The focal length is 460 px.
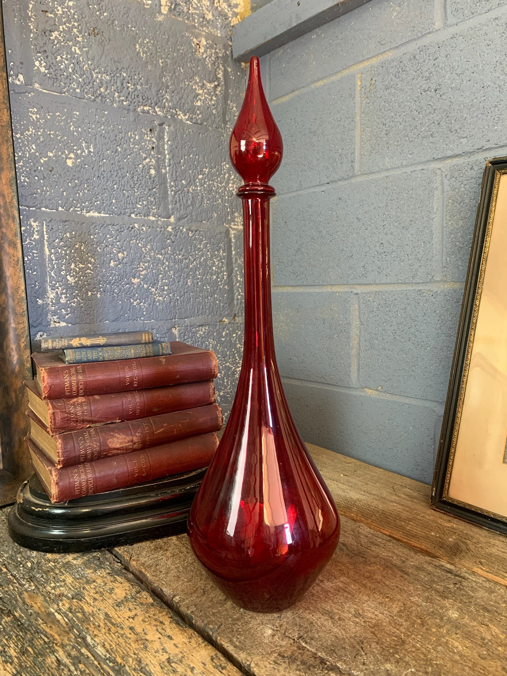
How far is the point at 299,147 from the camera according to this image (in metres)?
0.94

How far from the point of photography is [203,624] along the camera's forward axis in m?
0.43

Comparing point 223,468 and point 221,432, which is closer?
point 223,468

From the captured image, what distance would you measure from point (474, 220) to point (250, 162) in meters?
0.43

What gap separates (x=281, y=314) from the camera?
1026 mm

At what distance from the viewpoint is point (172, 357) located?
0.64 meters

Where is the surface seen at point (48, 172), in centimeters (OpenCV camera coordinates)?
(-35, -28, 78)

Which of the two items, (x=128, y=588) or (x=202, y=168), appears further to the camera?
(x=202, y=168)

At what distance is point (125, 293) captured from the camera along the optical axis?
2.92 ft

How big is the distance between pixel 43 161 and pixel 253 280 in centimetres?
54

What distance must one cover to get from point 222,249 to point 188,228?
10cm

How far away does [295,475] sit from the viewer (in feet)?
1.40

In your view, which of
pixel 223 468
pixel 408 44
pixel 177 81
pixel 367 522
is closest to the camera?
pixel 223 468

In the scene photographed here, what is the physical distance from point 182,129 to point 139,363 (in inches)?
22.3

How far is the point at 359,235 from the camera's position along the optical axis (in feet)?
2.79

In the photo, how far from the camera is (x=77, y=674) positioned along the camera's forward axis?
383 mm

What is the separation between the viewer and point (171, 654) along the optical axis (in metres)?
0.40

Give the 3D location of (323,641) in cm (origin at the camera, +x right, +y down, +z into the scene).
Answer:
(6, 27, 41)

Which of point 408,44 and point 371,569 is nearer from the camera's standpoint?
point 371,569

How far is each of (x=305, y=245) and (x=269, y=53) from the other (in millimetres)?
425

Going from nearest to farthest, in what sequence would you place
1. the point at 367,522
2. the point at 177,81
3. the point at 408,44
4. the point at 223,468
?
the point at 223,468
the point at 367,522
the point at 408,44
the point at 177,81

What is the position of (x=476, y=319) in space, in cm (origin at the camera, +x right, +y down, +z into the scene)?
(30, -3, 62)

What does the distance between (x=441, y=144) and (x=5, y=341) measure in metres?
0.77
